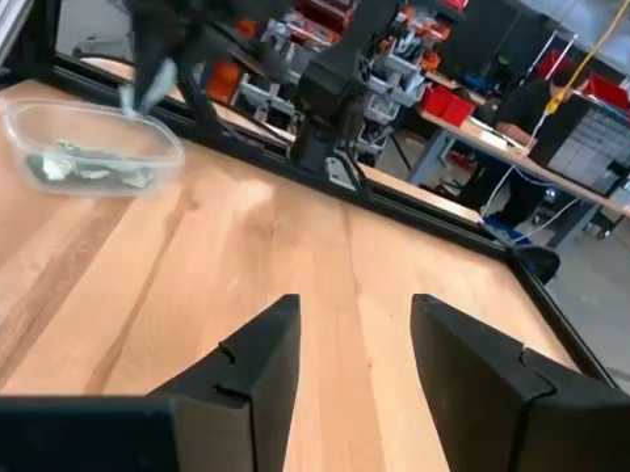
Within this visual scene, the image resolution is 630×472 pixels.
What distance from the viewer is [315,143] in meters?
0.571

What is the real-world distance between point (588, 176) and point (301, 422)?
2.473 meters

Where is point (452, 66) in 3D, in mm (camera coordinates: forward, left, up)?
(4090, -1326, 1644)

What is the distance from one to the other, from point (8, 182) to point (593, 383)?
1.355 feet

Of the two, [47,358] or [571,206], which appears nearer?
[47,358]

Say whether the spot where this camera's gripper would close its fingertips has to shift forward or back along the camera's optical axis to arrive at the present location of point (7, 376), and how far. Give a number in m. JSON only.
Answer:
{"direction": "forward", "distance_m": 0.116}

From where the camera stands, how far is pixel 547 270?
67.8 centimetres

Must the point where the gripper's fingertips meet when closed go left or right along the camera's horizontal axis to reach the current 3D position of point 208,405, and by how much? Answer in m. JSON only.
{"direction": "left", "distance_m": 0.021}

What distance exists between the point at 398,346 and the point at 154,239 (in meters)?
0.239

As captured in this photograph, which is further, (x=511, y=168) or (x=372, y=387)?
(x=511, y=168)

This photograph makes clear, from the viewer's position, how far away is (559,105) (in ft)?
7.016

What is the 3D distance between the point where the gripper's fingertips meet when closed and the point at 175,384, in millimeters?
57

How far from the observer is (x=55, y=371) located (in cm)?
23.9

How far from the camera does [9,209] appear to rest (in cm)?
32.3

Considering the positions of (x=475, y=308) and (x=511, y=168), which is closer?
(x=475, y=308)

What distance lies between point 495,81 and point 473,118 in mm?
2078

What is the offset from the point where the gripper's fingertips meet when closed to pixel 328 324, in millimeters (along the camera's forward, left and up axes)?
(265, -2, -59)

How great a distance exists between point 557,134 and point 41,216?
2377 millimetres

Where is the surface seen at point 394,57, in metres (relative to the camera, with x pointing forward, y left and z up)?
(1.898, -0.356, 0.803)

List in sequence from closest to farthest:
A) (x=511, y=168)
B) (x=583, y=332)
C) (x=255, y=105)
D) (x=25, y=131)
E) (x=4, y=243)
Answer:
(x=4, y=243) < (x=25, y=131) < (x=255, y=105) < (x=511, y=168) < (x=583, y=332)

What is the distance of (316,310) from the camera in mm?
383

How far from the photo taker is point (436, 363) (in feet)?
0.286

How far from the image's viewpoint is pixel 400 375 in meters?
0.360

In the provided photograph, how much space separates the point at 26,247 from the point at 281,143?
1.241 feet

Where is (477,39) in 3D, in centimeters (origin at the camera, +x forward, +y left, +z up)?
(399.0, -153.1, 185.4)

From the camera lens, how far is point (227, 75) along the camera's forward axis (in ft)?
7.050

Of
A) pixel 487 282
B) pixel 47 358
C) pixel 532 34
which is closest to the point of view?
pixel 47 358
